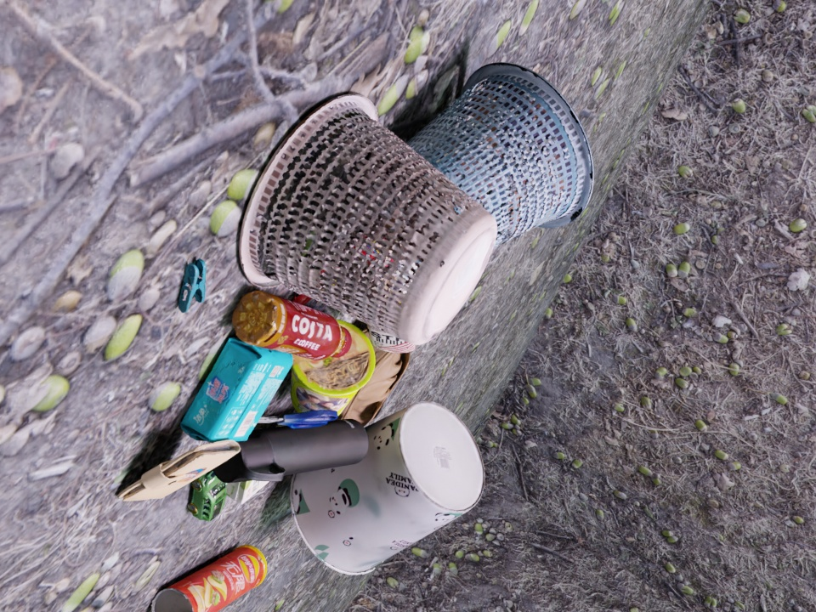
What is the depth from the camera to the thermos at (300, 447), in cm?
104.9
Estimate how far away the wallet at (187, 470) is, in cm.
84.6
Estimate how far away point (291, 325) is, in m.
0.851
